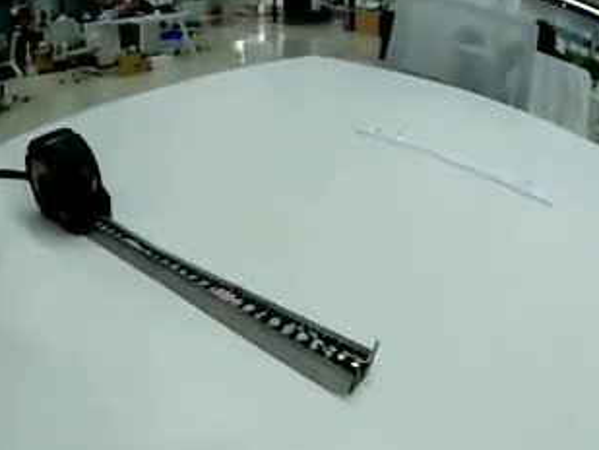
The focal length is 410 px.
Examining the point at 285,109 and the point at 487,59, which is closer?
the point at 285,109

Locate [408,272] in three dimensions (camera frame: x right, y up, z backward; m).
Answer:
(0.082, -0.034, -0.298)

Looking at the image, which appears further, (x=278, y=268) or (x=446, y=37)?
(x=446, y=37)

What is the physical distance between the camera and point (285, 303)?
0.864 ft

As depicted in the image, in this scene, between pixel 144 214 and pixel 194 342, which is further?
pixel 144 214

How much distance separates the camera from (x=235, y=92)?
75.2 cm

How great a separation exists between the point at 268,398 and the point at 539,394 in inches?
6.73

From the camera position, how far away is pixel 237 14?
580.0 centimetres

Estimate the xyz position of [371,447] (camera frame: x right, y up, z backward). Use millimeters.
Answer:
(40, -107, -181)

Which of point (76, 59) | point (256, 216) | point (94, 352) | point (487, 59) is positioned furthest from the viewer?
point (76, 59)

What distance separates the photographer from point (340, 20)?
18.875 ft

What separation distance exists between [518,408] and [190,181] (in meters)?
0.361

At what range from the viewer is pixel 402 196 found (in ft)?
1.302

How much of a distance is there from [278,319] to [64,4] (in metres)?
6.730

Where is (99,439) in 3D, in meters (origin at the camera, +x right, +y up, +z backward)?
(-0.096, -0.106, -0.165)

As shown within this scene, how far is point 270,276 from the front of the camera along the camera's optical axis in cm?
28.6

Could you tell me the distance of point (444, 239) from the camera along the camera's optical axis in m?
0.339

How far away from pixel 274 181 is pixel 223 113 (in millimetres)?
264

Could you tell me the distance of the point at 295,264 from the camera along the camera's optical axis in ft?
0.973

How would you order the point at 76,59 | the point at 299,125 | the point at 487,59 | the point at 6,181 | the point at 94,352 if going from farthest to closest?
the point at 76,59
the point at 487,59
the point at 299,125
the point at 6,181
the point at 94,352

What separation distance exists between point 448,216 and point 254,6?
6470 millimetres

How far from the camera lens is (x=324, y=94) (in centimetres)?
72.7

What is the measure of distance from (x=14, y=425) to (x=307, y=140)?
446 millimetres
